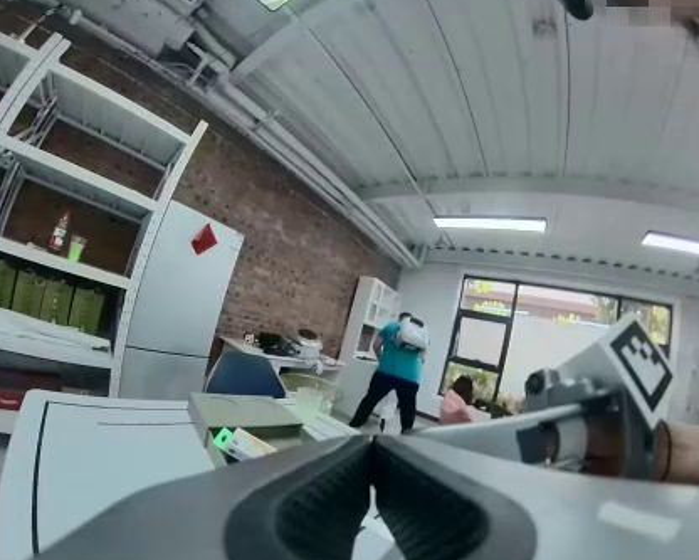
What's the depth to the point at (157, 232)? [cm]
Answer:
about 126.4 centimeters
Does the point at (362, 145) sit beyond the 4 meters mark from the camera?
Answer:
nope
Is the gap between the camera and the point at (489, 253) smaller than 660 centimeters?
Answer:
yep
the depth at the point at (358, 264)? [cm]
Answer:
about 375.4 centimeters
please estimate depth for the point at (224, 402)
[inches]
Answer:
about 22.1 inches
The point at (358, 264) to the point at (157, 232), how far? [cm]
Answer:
about 277.3 centimeters
